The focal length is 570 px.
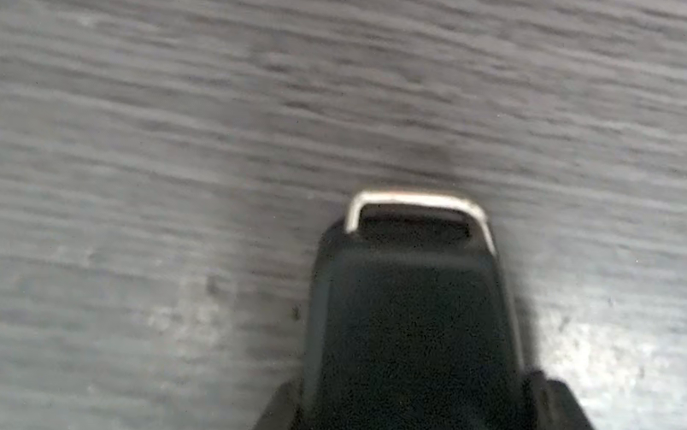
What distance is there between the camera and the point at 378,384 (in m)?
0.080

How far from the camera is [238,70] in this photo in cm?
8.3

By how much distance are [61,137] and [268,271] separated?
3.6 centimetres

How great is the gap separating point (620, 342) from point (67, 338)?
9.0 cm

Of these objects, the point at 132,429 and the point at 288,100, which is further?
the point at 132,429

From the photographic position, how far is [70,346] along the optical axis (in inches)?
3.95

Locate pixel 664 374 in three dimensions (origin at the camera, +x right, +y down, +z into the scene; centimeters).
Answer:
(5.6, 2.5, 10.1)

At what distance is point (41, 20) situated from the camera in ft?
0.266

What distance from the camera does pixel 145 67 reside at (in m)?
0.083

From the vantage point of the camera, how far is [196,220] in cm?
9.2

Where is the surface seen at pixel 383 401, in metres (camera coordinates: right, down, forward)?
(0.006, 0.022, 0.081)

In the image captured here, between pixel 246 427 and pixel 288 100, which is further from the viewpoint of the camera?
pixel 246 427

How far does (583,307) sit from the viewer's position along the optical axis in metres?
0.097

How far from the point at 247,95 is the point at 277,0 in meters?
0.014

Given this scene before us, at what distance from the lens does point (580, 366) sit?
0.331 feet

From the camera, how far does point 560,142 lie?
0.086 m

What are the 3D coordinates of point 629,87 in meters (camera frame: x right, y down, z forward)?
(0.044, -0.018, 0.082)

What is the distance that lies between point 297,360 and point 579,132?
57mm

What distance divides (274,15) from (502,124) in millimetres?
37

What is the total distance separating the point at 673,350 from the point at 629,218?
2.5cm

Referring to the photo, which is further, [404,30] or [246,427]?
[246,427]
